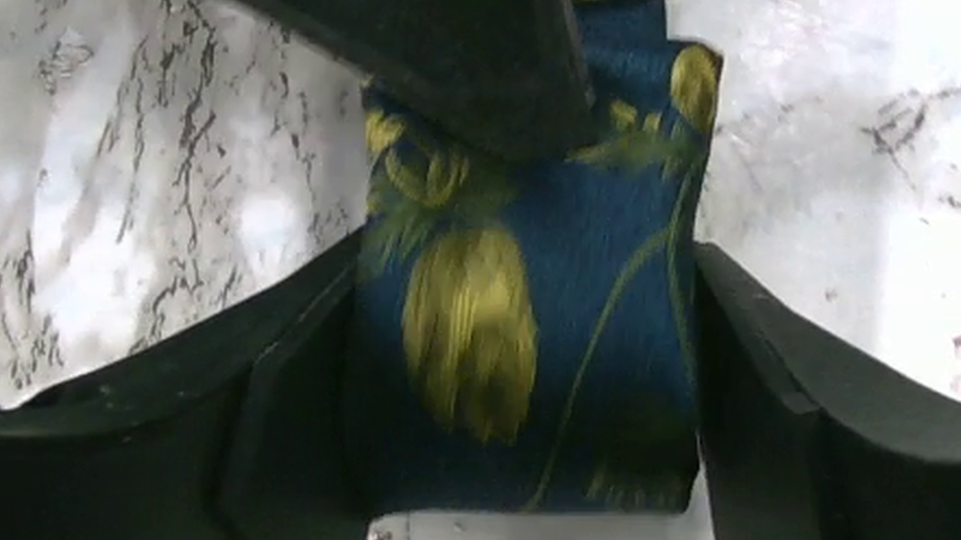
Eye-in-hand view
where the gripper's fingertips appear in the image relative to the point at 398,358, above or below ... Above.
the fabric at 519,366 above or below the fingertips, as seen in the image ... Below.
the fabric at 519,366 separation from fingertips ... 4 cm.
